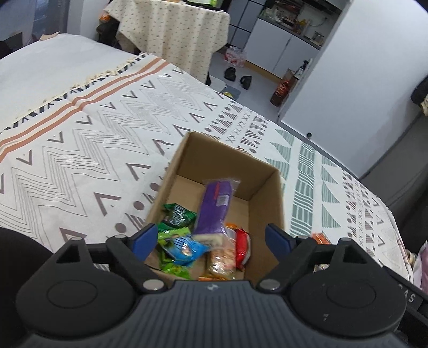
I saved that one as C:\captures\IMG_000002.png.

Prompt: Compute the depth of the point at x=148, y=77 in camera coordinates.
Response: 22 in

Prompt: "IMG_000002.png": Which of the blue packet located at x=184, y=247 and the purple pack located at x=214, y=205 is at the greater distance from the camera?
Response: the purple pack

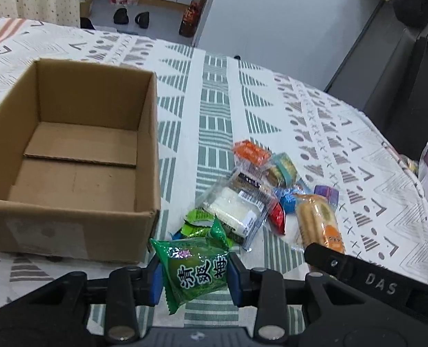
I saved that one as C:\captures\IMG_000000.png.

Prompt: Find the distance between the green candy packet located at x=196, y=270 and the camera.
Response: 5 in

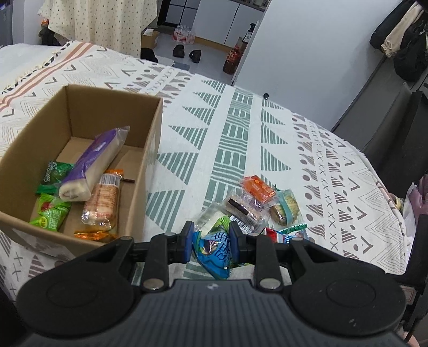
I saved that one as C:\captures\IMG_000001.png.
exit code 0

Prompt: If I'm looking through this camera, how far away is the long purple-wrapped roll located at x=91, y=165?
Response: 7 in

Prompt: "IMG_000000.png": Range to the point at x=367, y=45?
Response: 47 in

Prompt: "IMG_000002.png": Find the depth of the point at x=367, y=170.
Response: 53 in

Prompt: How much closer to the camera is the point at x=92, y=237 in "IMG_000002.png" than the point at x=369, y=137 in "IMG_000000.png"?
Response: 13 in

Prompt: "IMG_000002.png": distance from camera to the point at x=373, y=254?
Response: 15 in

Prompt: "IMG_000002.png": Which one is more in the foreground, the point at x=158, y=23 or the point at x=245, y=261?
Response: the point at x=245, y=261

